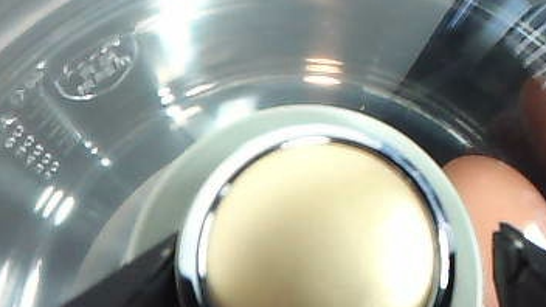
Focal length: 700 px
Q1. camera to the pale green knob at (321, 256) distance pls
I need it in inches. A rough figure will do. Write numbers in words.
A1. Five inches

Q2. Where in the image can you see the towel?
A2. No towel in this image

Q3. Tool tip moves 9 inches along its heading. Still short of the reddish-brown egg at (507, 203) afterwards?
A3. No

